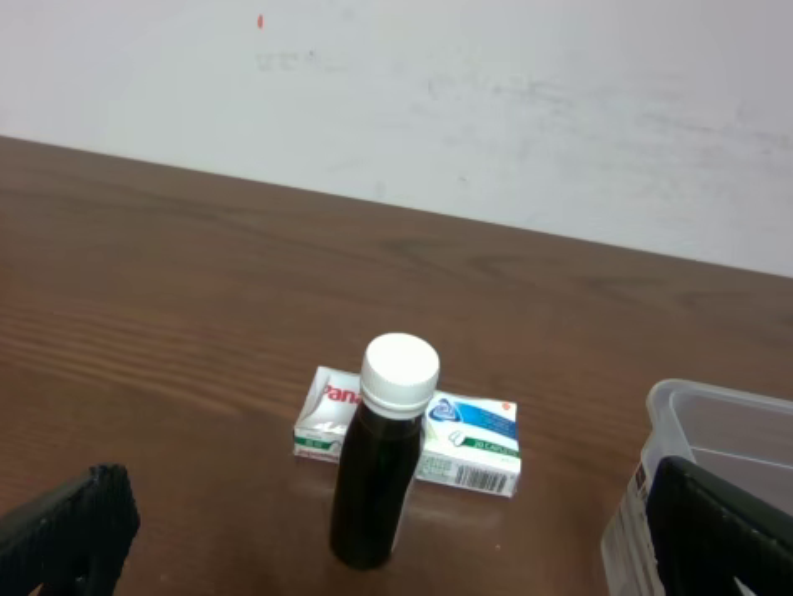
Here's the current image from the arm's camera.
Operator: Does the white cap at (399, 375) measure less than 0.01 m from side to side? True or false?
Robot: false
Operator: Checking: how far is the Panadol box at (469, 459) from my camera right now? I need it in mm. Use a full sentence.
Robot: Seen from the camera, the Panadol box at (469, 459) lies at a depth of 280 mm.
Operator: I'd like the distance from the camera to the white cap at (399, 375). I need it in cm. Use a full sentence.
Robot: Along the camera's viewing axis, the white cap at (399, 375) is 20.4 cm out.
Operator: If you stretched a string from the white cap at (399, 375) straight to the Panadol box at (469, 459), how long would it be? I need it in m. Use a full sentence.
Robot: The real-world distance between the white cap at (399, 375) and the Panadol box at (469, 459) is approximately 0.101 m.
